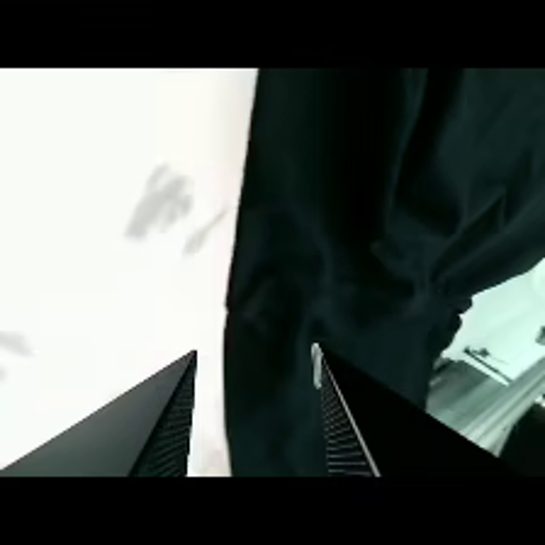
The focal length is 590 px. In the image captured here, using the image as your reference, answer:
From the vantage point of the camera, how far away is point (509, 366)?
2.156 feet

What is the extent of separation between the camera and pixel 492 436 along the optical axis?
0.696 m

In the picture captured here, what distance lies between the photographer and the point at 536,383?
783mm

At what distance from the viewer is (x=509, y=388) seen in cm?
69.8

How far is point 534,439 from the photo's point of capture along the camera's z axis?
0.721 meters

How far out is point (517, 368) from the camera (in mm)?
686

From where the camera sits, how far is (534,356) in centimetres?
72.1

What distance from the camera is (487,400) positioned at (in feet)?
2.121
